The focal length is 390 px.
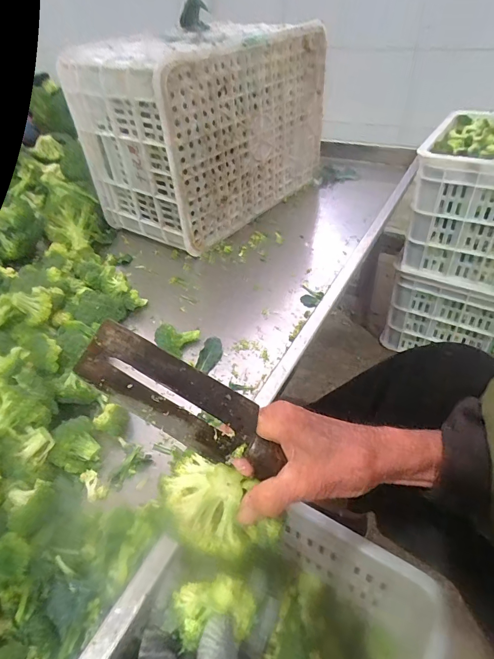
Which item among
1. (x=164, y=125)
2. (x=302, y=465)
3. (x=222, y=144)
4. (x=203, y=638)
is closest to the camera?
(x=203, y=638)

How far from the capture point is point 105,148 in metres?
0.715

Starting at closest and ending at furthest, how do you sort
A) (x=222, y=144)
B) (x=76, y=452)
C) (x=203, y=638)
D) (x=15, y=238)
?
(x=203, y=638), (x=76, y=452), (x=222, y=144), (x=15, y=238)

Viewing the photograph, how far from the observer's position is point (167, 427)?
0.974 ft

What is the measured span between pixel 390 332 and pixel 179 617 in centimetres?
94.0

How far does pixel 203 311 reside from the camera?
0.657 metres

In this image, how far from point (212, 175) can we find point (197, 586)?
25.03 inches

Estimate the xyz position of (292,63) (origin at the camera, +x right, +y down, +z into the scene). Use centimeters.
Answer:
(8.7, -50.8, 73.9)

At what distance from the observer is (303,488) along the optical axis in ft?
0.949

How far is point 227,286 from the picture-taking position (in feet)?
2.336

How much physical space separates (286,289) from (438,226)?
1.309 feet

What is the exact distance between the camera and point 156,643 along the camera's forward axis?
0.247m

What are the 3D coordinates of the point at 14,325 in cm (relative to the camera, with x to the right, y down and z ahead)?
(-35.8, -0.6, 59.4)

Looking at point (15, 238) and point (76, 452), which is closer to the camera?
point (76, 452)

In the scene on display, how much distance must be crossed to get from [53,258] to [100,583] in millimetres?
564

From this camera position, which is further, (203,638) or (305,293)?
(305,293)

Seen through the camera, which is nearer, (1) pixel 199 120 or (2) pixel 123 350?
(2) pixel 123 350

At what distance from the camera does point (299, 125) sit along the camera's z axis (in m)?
0.840

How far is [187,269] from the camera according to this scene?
75.3 cm

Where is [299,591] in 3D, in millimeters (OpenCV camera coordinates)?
(81, 404, 597)

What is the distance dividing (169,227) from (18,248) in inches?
12.44

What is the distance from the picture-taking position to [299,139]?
0.875 metres

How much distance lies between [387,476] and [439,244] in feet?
2.360
